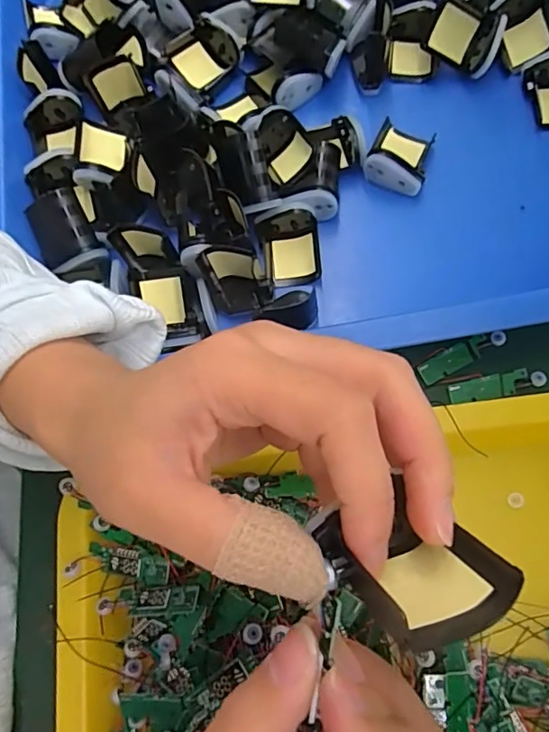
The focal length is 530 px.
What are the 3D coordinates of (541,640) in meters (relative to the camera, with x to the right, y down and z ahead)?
(0.129, 0.133, 0.245)

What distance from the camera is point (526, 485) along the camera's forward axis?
0.267 metres

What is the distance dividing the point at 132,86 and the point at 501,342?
0.272m

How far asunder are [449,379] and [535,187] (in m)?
0.135

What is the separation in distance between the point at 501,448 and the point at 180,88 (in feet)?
0.934

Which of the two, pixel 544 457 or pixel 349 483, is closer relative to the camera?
pixel 349 483

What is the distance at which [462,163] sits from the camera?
331 millimetres

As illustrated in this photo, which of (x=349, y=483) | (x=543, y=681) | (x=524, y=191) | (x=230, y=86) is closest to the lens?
(x=349, y=483)

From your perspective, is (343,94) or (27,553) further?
(343,94)

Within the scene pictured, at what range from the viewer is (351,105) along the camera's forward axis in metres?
0.346

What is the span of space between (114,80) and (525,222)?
0.261m

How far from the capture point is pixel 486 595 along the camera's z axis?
0.386ft

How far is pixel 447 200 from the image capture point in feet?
1.074

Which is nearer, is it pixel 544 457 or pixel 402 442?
pixel 402 442

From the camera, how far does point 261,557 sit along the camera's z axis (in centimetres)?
12.4

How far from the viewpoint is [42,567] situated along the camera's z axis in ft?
0.926

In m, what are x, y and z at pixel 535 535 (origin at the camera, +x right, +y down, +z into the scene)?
(0.134, 0.087, 0.262)

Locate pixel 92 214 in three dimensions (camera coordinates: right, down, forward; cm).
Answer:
(-11.0, -9.2, 33.8)

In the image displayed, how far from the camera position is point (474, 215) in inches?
12.73

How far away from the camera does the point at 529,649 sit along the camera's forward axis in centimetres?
24.5

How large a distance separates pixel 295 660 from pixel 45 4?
0.445 metres

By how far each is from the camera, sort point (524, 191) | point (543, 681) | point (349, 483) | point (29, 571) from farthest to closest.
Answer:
point (524, 191)
point (29, 571)
point (543, 681)
point (349, 483)
